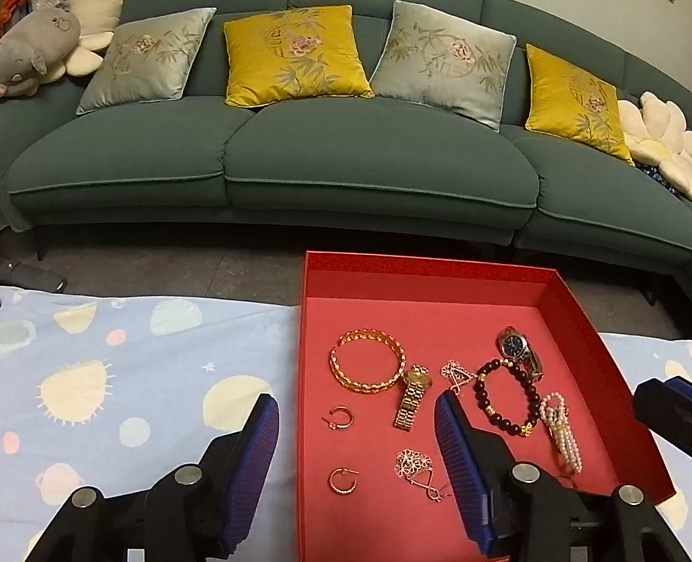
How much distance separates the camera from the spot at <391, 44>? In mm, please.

1016 millimeters

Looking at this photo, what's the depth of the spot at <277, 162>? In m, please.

0.735 meters

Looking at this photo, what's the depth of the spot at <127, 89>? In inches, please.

35.7 inches

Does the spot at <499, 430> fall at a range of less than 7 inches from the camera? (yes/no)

No

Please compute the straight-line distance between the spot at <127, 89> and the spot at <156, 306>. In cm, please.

101.9 centimeters

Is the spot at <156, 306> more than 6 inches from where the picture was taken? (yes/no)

Yes

